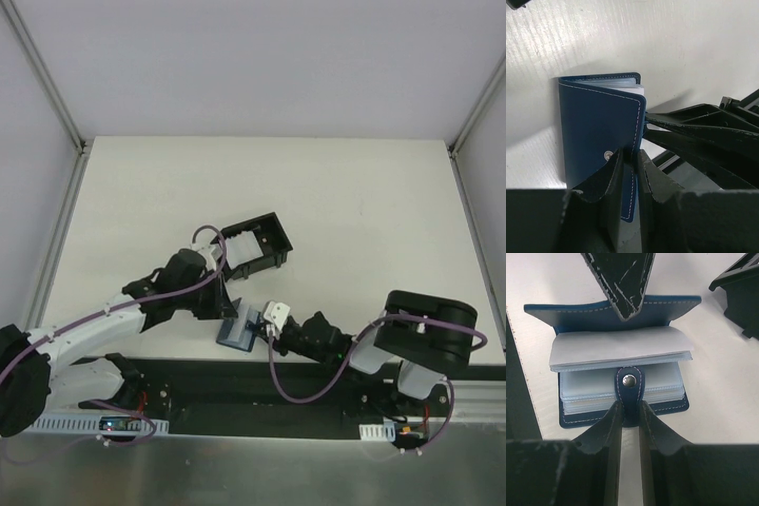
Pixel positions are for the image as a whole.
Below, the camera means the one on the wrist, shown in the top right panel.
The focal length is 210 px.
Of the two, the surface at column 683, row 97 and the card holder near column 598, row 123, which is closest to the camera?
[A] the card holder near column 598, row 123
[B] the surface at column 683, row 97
[A] the card holder near column 598, row 123
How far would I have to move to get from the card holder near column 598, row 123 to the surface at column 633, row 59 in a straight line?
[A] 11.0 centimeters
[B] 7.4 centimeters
[B] 7.4 centimeters
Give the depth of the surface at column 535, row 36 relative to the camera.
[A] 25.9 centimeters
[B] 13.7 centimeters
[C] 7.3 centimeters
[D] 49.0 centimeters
[B] 13.7 centimeters
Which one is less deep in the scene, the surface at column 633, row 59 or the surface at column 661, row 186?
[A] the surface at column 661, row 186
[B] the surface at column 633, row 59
[A] the surface at column 661, row 186
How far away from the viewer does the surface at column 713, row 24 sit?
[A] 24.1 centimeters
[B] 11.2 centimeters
[A] 24.1 centimeters
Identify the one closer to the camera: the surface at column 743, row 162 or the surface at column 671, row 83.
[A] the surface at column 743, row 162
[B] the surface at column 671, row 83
[A] the surface at column 743, row 162
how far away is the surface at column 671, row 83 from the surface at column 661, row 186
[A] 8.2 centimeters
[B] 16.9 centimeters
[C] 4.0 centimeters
[B] 16.9 centimeters
